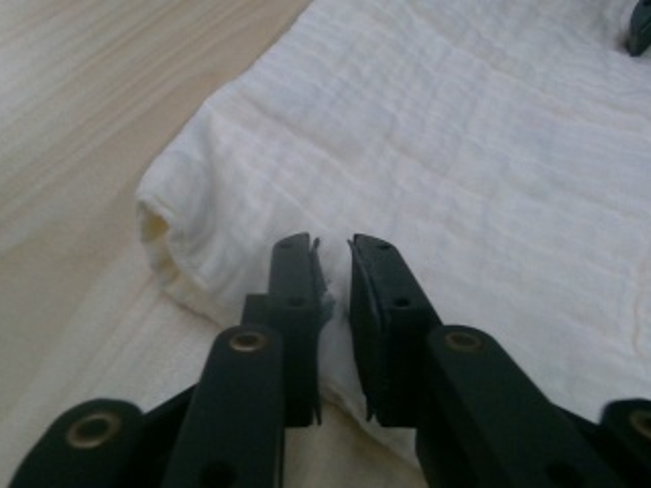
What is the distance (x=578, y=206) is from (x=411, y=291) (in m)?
0.092

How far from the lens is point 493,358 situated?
0.221ft

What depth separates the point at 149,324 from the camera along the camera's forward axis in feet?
0.338

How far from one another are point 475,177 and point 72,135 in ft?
0.403

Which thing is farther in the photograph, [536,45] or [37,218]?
[536,45]

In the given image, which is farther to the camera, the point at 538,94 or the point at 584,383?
the point at 538,94

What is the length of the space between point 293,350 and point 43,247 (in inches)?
3.03

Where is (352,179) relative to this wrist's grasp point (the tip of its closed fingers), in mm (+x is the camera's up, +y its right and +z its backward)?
(23, 6, -5)

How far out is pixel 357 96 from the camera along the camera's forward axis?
5.84 inches

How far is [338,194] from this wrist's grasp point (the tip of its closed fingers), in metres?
0.019

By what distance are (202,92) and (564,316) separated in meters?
0.126

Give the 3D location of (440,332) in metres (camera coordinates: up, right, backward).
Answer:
(-0.014, 0.018, -0.073)

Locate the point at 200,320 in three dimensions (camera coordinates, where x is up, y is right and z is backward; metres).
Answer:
(-0.016, -0.027, -0.092)

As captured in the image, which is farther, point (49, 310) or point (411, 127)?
point (411, 127)

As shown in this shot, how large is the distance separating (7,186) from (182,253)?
0.064 meters

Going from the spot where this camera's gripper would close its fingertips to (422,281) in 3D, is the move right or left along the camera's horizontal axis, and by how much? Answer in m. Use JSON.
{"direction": "right", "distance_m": 0.021}

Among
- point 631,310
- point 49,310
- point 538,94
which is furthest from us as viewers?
point 538,94

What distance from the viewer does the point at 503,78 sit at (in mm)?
166

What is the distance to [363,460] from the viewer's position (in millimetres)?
99

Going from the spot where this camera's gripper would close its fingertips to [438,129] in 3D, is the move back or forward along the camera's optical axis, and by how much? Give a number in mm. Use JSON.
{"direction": "forward", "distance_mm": 35}

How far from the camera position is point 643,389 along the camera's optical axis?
10.1 centimetres

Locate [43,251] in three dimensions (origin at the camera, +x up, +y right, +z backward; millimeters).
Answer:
(-2, -72, -106)

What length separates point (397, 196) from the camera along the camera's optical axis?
4.70 inches

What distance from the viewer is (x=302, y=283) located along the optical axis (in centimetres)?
8.0

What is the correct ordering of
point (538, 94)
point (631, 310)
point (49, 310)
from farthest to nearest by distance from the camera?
1. point (538, 94)
2. point (631, 310)
3. point (49, 310)

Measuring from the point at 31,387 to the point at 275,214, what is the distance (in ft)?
0.219

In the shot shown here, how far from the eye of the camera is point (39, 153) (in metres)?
0.118
